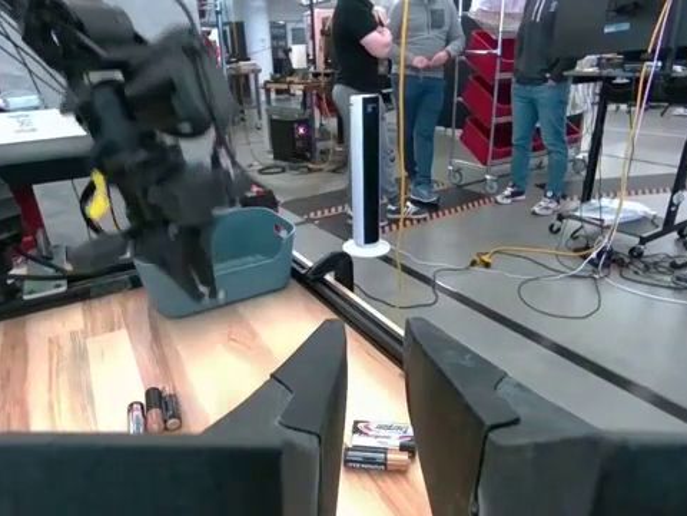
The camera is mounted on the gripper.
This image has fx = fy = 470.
Need the farther of the surface at <278, 82> and the surface at <375, 91> from the camera.
the surface at <278, 82>

how far away is the surface at <292, 235> from the camera in this shot
I need it in m.
approximately 0.58 metres

Which is the more distant of the surface at <610, 413> and the surface at <619, 278>?
the surface at <619, 278>

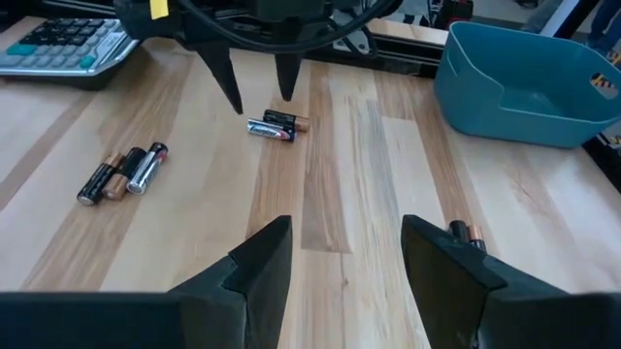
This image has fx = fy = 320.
Need the farther of the surface at <34, 154> and the surface at <310, 58> from the camera.
the surface at <310, 58>

how far away is the surface at <539, 206> from the camera in this shot
I need it in m.
approximately 0.32 metres

Which is the more distant of the surface at <270, 116> and the surface at <33, 26>?
the surface at <33, 26>

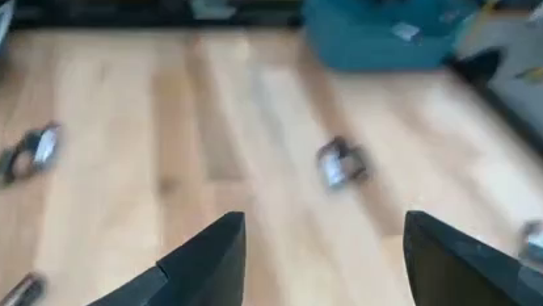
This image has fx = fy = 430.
Need the farther of the surface at <387, 298> and the surface at <139, 130> from the camera.
the surface at <139, 130>

how far away is the surface at <234, 298> from the camera in this shot
I need it in m.
approximately 0.09 metres

Which is the more distant of the surface at <541, 219> and the surface at <400, 43>?
the surface at <400, 43>

